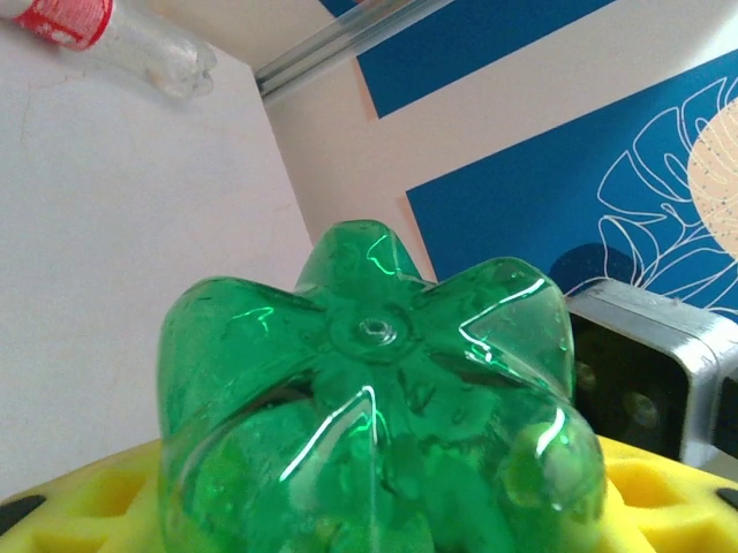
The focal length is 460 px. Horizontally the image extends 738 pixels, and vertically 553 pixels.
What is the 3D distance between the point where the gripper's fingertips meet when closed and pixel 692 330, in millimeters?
85

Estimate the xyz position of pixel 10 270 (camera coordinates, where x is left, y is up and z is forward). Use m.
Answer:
(0.208, 0.003, 0.260)

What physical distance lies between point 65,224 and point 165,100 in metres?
0.191

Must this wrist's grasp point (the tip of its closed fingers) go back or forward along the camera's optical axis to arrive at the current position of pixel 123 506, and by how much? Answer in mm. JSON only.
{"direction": "back", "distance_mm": 23}

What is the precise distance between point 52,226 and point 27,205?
1.8 cm

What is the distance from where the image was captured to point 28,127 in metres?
0.299

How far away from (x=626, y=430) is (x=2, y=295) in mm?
307

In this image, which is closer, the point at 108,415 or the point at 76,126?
the point at 108,415

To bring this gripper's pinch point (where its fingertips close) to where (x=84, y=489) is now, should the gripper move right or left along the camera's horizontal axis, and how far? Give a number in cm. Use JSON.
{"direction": "left", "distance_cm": 4.4}

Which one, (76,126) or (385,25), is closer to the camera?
(76,126)

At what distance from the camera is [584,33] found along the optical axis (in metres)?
0.548

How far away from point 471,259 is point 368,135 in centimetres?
23.0

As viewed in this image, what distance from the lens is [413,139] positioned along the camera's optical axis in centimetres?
63.0

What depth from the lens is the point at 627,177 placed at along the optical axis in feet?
1.786

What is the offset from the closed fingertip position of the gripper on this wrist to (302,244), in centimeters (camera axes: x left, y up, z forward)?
(8.8, 7.5, 49.1)

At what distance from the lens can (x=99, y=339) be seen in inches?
11.58

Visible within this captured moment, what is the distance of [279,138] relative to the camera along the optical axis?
69.9 cm

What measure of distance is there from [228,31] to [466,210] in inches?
14.90

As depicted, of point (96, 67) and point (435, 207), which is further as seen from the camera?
point (435, 207)

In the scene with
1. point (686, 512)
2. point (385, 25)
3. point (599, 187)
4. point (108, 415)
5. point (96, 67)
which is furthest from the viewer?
point (385, 25)

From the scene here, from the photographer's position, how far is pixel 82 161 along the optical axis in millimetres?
328

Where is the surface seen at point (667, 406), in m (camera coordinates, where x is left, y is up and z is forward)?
(-0.075, -0.033, 0.113)

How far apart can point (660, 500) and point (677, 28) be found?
630mm

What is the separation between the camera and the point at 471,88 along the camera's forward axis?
0.599m

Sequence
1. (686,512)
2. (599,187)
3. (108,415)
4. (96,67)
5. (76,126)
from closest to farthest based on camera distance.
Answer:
(686,512) → (108,415) → (76,126) → (96,67) → (599,187)

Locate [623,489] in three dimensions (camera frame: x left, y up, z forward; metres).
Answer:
(-0.040, -0.034, 0.071)

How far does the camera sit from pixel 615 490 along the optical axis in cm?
6.4
